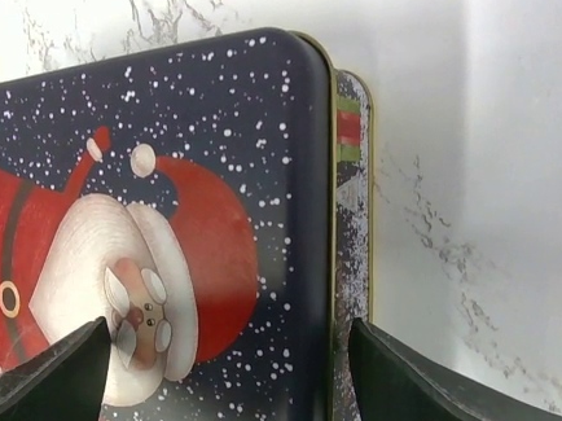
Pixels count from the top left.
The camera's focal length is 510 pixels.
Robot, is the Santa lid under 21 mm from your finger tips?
no
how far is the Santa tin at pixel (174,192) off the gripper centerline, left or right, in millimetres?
14 left
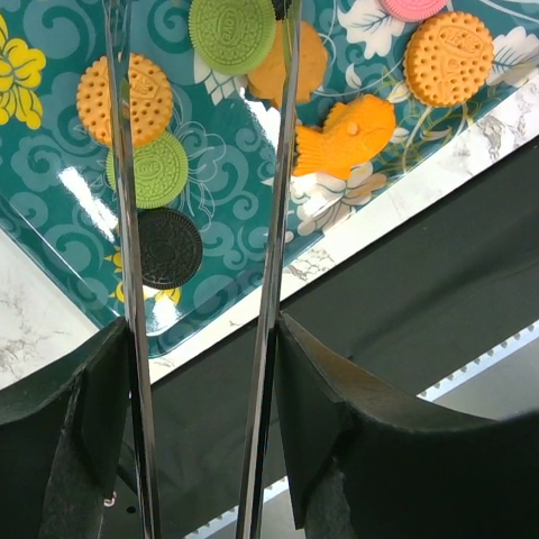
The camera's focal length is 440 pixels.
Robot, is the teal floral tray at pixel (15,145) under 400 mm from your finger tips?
yes
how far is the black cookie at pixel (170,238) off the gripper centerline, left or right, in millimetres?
18 left
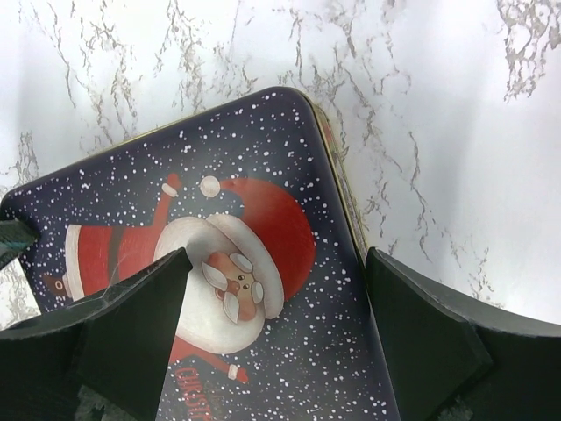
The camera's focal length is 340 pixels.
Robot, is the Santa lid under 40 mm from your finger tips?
yes
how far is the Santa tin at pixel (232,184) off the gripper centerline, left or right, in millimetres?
17 left
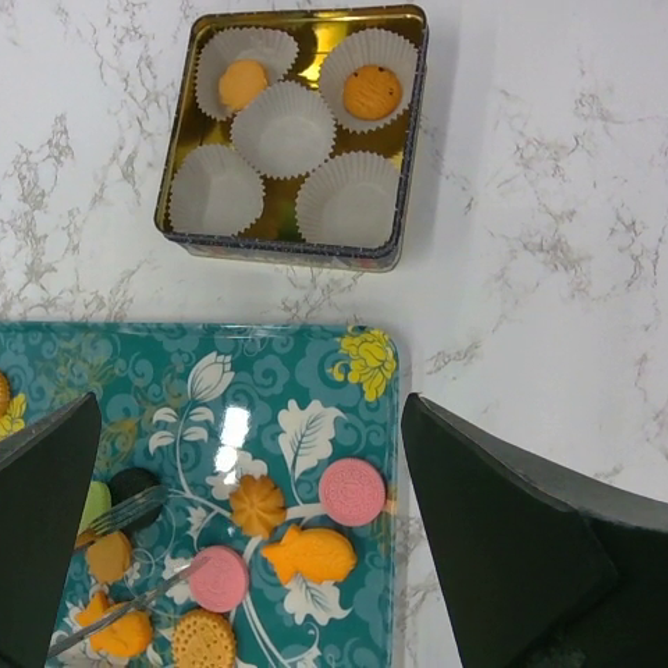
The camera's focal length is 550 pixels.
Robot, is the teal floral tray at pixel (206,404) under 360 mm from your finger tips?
yes
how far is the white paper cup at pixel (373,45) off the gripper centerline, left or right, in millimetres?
88 right
